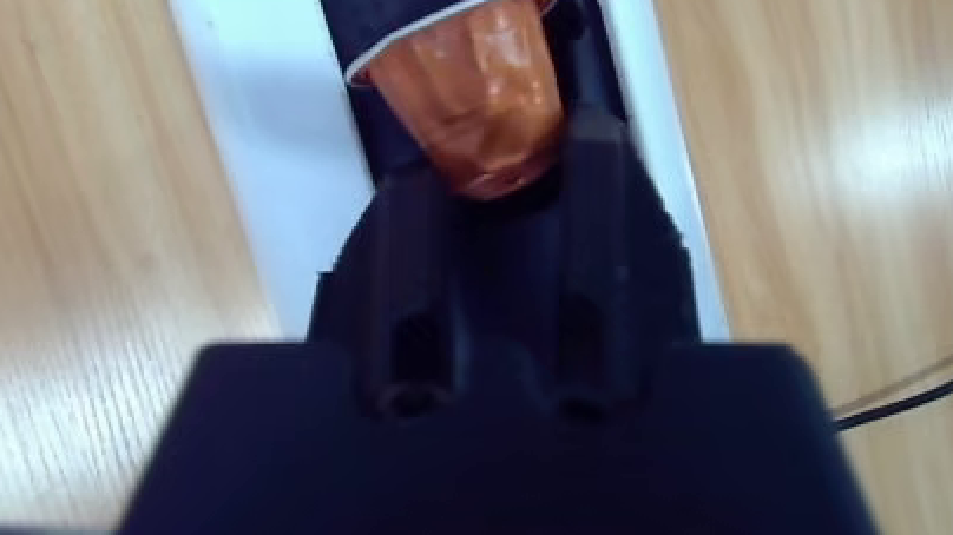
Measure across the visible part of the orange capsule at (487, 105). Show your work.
Real size ≈ 2.8 cm
Endpoints: (448, 16), (524, 186)
Size in pixels = √((524 − 448)² + (186 − 16)²) = 186 px
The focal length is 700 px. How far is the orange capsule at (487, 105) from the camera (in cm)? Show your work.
Distance = focal length × real size / size in pixels = 700 × 2.8 / 186 = 10.5 cm
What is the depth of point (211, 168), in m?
0.31
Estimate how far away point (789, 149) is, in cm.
39.5
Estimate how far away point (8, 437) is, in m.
0.30
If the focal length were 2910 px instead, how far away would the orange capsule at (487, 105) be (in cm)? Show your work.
Distance = focal length × real size / size in pixels = 2910 × 2.8 / 186 = 43.8 cm
